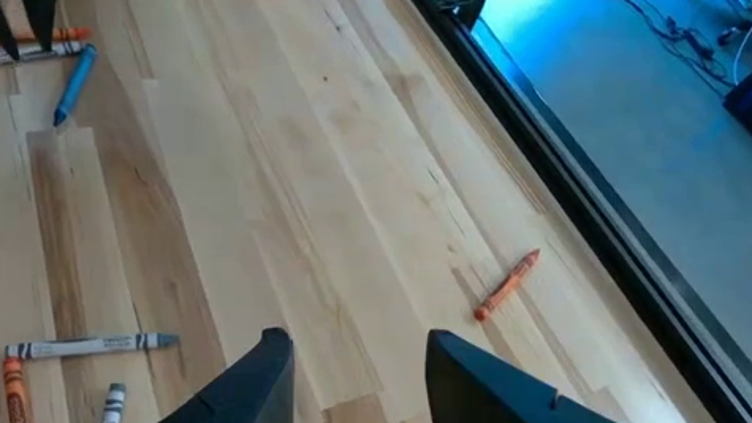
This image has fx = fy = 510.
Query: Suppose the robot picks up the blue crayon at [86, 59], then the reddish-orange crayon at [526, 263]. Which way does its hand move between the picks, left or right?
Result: right
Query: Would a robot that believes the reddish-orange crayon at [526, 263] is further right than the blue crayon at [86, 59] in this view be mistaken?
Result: no
